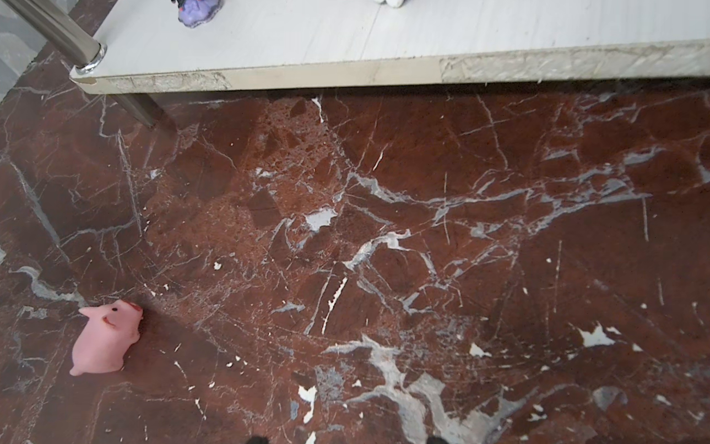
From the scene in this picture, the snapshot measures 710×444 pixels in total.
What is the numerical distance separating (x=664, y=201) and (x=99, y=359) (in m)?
0.322

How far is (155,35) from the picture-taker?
11.17 inches

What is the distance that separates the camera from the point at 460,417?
16.7 centimetres

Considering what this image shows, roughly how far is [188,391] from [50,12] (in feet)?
0.891

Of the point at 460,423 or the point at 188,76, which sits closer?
the point at 460,423

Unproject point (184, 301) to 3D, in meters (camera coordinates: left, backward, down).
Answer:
(0.116, -0.246, 0.051)

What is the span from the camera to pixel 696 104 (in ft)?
0.651

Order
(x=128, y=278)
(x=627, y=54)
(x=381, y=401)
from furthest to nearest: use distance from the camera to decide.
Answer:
1. (x=128, y=278)
2. (x=381, y=401)
3. (x=627, y=54)

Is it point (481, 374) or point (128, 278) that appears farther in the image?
point (128, 278)

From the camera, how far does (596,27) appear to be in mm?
158

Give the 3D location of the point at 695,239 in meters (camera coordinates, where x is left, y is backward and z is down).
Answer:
(-0.152, -0.171, 0.008)

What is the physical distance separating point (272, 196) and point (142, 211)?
12.2 cm

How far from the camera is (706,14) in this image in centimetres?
14.5

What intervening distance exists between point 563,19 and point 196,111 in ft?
0.949

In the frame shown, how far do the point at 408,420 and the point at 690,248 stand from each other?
0.145 meters

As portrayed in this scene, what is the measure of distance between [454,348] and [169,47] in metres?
0.266

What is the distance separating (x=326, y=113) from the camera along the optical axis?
11.11 inches

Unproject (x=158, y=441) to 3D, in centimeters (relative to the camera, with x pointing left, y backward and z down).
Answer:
(11.5, -20.7, 12.0)

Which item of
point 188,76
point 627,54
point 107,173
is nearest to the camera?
point 627,54

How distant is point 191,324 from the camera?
0.236 meters

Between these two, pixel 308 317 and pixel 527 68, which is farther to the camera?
pixel 308 317

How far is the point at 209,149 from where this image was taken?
30.8 cm

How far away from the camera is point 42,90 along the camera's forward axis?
46.8 cm
